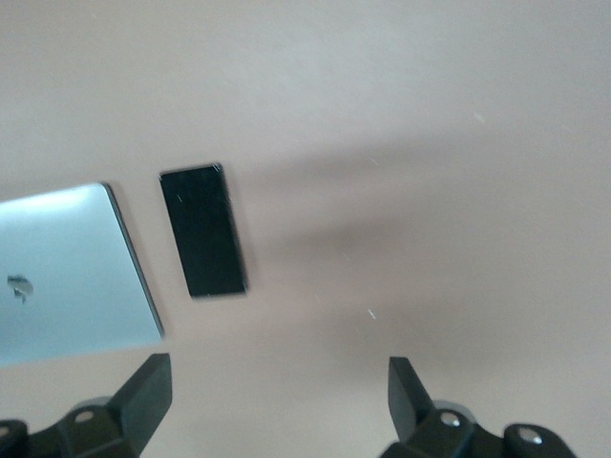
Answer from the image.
Up-down offset from the TCP line to the phone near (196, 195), per the wrist camera in centimetres? Roughly is fine. Write numbers in words. -> seven centimetres up
How far to the left or right of where the gripper is pointing is the phone in centimetres? Roughly is fine. Write numbers in words. -> eleven centimetres left
